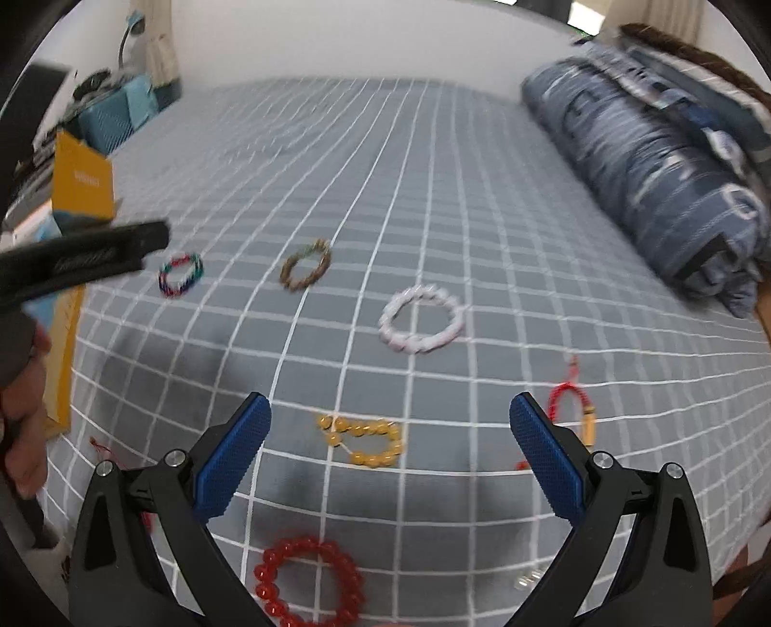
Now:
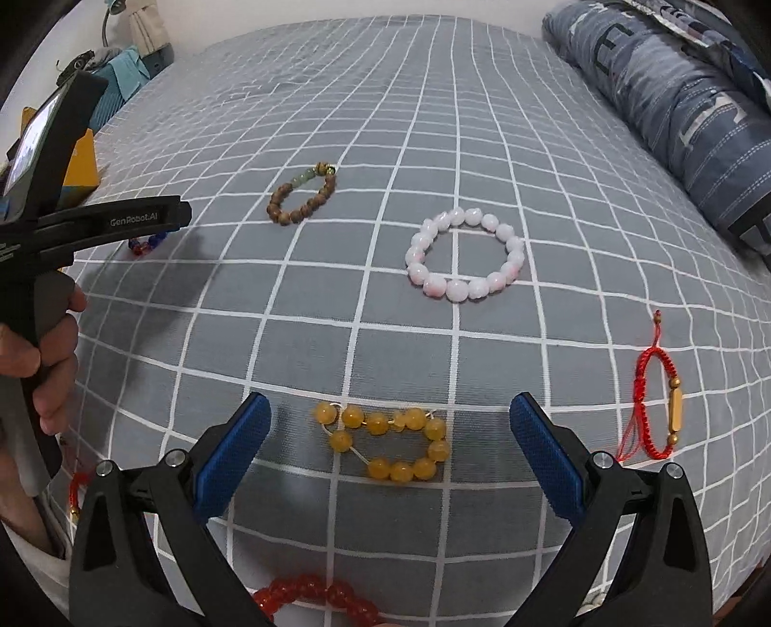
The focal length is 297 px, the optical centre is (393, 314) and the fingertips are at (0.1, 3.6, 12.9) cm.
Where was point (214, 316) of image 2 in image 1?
[243, 354]
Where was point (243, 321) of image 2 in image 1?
[265, 359]
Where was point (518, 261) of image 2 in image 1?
[458, 324]
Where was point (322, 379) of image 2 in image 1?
[321, 399]
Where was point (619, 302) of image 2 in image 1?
[540, 352]
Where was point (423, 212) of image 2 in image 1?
[394, 285]
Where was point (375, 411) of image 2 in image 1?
[356, 421]
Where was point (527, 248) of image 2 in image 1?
[467, 315]
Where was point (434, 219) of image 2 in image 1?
[401, 293]
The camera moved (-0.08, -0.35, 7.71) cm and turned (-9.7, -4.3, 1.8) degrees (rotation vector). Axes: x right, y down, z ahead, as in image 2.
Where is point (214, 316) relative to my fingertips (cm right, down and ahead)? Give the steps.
In image 1: (243, 354)
Lens distortion: large, but it mostly cancels out here
Without the rotation = (243, 354) rotated by (9.7, 4.3, -1.8) degrees = (272, 307)
Parallax in x = 272 - 214 = 58 px
Pixels from centre = 272 - 393 = -121 px
Depth = (focal length · move right - pixels from centre · move ahead) / parallax = (297 · (-0.08) - (-121) · 7.71) / 58 = (-23.76 - (-932.91)) / 58 = 909.15 / 58 = 15.7 cm
Right of the camera ≈ -10.9 cm
Down from the camera ≈ 0.1 cm
Offset = (right, down, depth) - fingertips = (-10.9, 0.1, 15.7) - (0.1, 3.6, 12.9) = (-11.0, -3.5, 2.8) cm
Between the fingers? no
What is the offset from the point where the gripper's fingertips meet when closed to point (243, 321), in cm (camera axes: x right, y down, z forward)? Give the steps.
In image 1: (265, 359)
Lens distortion: small
Without the rotation = (265, 359) rotated by (9.7, 4.3, -1.8) degrees = (293, 311)
Parallax in x = 293 - 243 = 50 px
Pixels from centre = 293 - 393 = -100 px
Depth = (focal length · move right - pixels from centre · move ahead) / parallax = (297 · (-0.08) - (-100) · 7.71) / 50 = (-23.76 - (-771)) / 50 = 747.24 / 50 = 14.9 cm
Right of the camera ≈ -8.3 cm
Down from the camera ≈ 0.4 cm
Offset = (right, down, depth) - fingertips = (-8.3, 0.4, 14.9) - (0.1, 3.6, 12.9) = (-8.4, -3.2, 2.0) cm
Between the fingers? no
